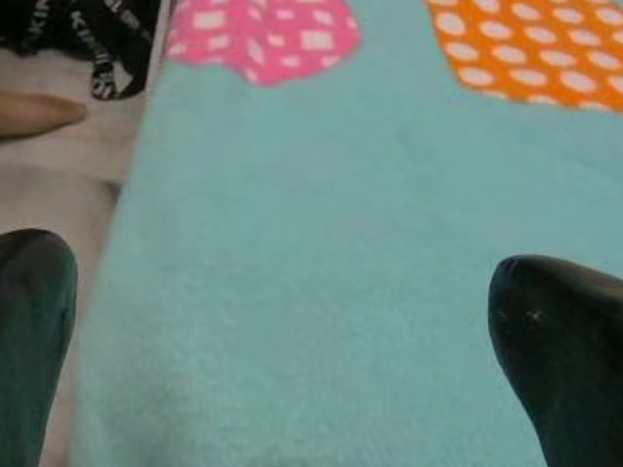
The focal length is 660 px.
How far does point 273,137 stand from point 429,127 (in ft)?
0.27

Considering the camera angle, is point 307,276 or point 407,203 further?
point 407,203

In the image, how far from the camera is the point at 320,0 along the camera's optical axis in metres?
0.41

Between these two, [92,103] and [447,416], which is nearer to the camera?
[447,416]

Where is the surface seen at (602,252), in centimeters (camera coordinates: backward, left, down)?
(-28.4, -12.0, 0.8)

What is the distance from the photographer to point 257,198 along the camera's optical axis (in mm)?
276

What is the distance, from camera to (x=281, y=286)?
0.800ft

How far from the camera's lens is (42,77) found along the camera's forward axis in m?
1.01

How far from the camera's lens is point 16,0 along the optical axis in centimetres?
98.0

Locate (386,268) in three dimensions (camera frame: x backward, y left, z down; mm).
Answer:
(-259, -29, 14)

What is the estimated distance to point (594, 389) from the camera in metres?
0.08

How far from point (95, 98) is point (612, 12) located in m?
0.76

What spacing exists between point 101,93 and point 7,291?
1.00 meters

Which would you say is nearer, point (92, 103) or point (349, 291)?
point (349, 291)

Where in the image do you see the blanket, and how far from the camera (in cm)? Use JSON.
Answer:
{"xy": [368, 329], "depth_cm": 23.7}

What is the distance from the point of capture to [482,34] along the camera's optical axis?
0.41 metres

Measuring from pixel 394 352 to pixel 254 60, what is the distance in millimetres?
188

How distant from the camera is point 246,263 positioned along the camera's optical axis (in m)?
0.25
